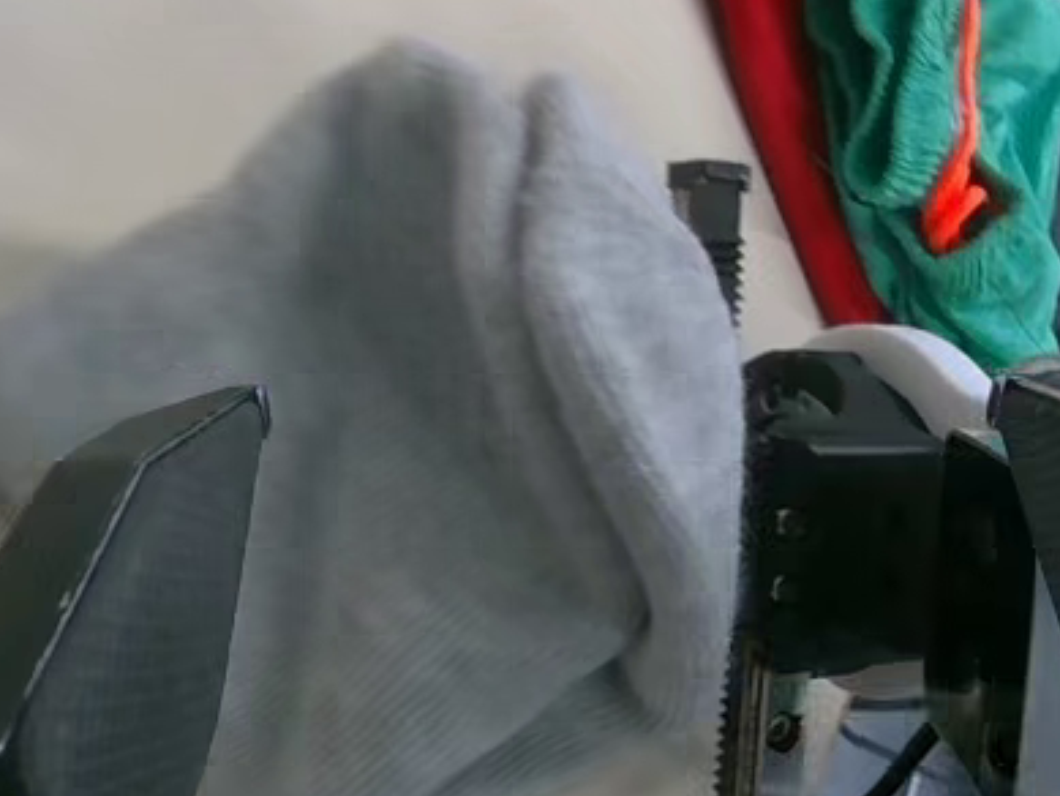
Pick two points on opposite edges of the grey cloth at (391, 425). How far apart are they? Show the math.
True size ≈ 8.7 cm
Edges: (231, 182), (606, 751)
Size in pixels = √((606 - 231)² + (751 - 182)²) = 681 px
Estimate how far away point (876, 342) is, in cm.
22.8
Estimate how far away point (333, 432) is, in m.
0.135
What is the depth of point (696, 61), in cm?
35.7
